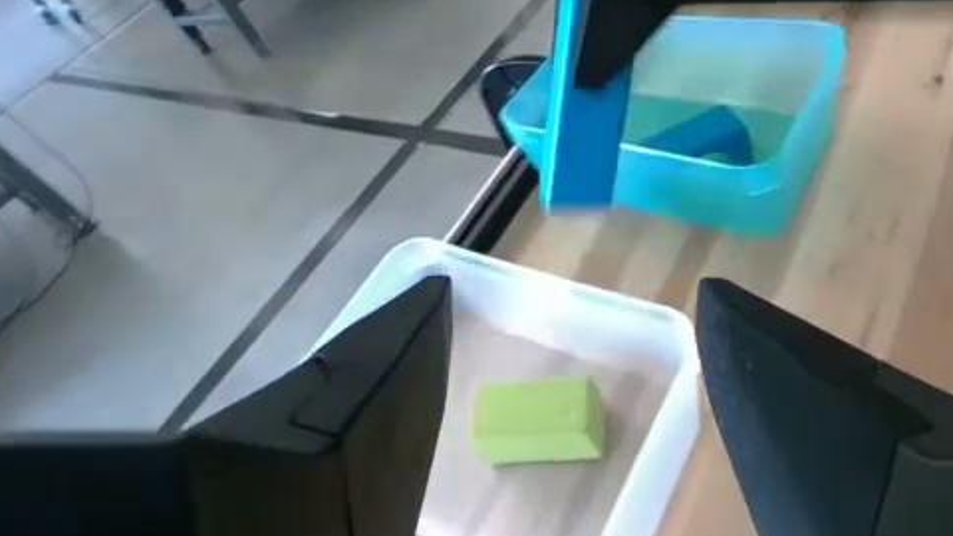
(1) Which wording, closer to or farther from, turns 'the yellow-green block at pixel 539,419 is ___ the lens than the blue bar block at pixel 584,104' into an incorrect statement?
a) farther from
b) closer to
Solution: b
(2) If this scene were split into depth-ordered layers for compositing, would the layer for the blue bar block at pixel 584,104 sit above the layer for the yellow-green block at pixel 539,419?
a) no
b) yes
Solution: b
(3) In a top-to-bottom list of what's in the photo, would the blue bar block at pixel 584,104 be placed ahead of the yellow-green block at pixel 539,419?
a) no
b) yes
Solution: b
